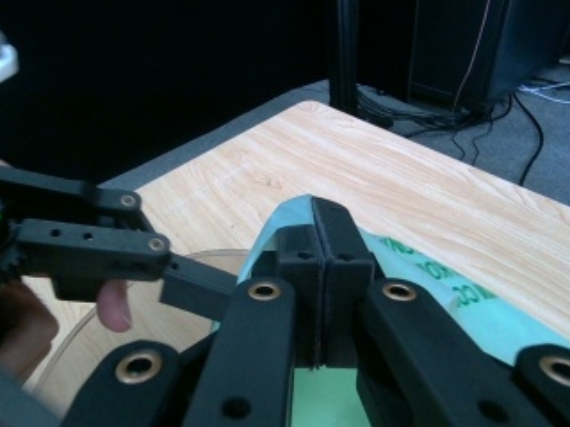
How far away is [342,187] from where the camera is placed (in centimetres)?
51.1

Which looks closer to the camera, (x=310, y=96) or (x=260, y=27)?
(x=260, y=27)

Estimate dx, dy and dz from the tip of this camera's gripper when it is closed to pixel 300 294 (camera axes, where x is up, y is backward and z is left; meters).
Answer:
(-0.010, 0.032, 0.001)

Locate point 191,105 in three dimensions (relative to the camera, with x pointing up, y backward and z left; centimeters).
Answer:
(39.7, -141.1, 34.5)

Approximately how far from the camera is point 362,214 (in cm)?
47.1

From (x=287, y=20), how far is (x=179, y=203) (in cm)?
125.0

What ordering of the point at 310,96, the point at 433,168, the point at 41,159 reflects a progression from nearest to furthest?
the point at 433,168
the point at 41,159
the point at 310,96

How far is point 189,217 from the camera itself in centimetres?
50.7

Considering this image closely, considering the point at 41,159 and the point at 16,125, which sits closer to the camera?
the point at 16,125

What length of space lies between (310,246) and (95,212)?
0.097 metres

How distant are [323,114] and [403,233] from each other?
295 millimetres

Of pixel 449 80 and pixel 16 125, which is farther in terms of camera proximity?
pixel 449 80

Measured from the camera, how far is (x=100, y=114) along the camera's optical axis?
1212mm

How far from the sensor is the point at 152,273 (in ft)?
0.452

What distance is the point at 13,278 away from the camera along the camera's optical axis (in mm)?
128

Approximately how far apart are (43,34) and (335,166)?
96.1 centimetres

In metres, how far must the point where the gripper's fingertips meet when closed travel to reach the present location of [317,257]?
0.031

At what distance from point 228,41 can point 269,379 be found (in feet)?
4.942

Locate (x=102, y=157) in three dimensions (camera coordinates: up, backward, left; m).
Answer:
(0.189, -1.278, 0.616)

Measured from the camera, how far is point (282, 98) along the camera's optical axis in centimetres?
165.1

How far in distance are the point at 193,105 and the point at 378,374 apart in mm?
1459

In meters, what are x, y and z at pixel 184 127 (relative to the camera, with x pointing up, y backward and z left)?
(0.323, -1.434, 0.377)

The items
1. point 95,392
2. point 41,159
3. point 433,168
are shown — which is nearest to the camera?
point 95,392

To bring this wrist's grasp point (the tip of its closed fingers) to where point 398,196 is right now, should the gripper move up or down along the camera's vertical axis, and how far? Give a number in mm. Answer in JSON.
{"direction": "up", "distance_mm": 27}

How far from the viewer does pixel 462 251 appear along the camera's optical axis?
0.412 meters

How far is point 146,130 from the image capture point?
1.341 metres

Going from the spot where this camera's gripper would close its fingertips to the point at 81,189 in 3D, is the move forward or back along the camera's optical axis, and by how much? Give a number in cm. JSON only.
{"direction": "forward", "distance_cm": 2.8}
